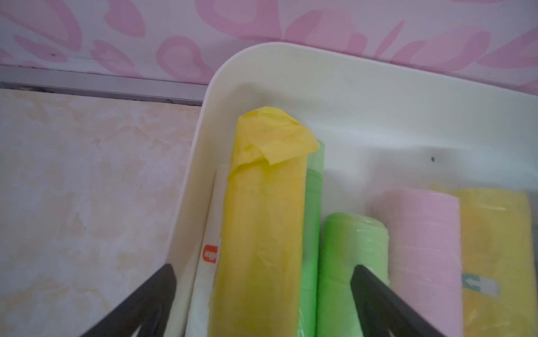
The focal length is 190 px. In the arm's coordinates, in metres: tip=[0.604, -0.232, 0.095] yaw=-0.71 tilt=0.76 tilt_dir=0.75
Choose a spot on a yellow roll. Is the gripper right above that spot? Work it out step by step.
Yellow roll: pixel (256, 286)
Going straight down, the gripper lands at: (263, 274)
Error right in the picture ≈ -0.004 m
Error up in the picture ≈ -0.003 m
Picture right, in the arm's axes = (cos(yaw), sin(yaw)) = (cos(-0.71), sin(-0.71)) = (0.758, -0.652)
Picture up, in the arm's axes = (-sin(yaw), cos(yaw)) = (0.652, 0.758)
Move = error right × picture right + error up × picture up = -0.004 × (0.758, -0.652) + (-0.003) × (0.652, 0.758) = (-0.005, 0.000) m
Goal = tip + move = (0.604, -0.232) + (-0.005, 0.000) = (0.599, -0.232) m
Distance to move = √((-0.005)² + 0.000²) = 0.005 m
Lined up (within 0.02 m)? 0.005 < 0.02, so yes
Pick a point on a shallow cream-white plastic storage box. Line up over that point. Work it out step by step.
Shallow cream-white plastic storage box: pixel (410, 128)
Going straight down, the gripper lands at: (263, 274)
Error right in the picture ≈ 0.145 m
Error up in the picture ≈ 0.105 m
Picture right, in the arm's axes = (cos(yaw), sin(yaw)) = (cos(-0.71), sin(-0.71)) = (0.758, -0.652)
Picture up, in the arm's axes = (-sin(yaw), cos(yaw)) = (0.652, 0.758)
Move = error right × picture right + error up × picture up = 0.145 × (0.758, -0.652) + 0.105 × (0.652, 0.758) = (0.178, -0.015) m
Goal = tip + move = (0.604, -0.232) + (0.178, -0.015) = (0.782, -0.247) m
Distance to move = √(0.178² + (-0.015)²) = 0.179 m
Already lined up (within 0.02 m)? 0.179 ≥ 0.02, so no
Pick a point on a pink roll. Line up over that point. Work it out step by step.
Pink roll: pixel (419, 214)
Going straight down, the gripper lands at: (263, 274)
Error right in the picture ≈ 0.124 m
Error up in the picture ≈ 0.030 m
Picture right, in the arm's axes = (cos(yaw), sin(yaw)) = (cos(-0.71), sin(-0.71)) = (0.758, -0.652)
Picture up, in the arm's axes = (-sin(yaw), cos(yaw)) = (0.652, 0.758)
Move = error right × picture right + error up × picture up = 0.124 × (0.758, -0.652) + 0.030 × (0.652, 0.758) = (0.114, -0.058) m
Goal = tip + move = (0.604, -0.232) + (0.114, -0.058) = (0.718, -0.290) m
Distance to move = √(0.114² + (-0.058)²) = 0.128 m
Already lined up (within 0.02 m)? 0.128 ≥ 0.02, so no
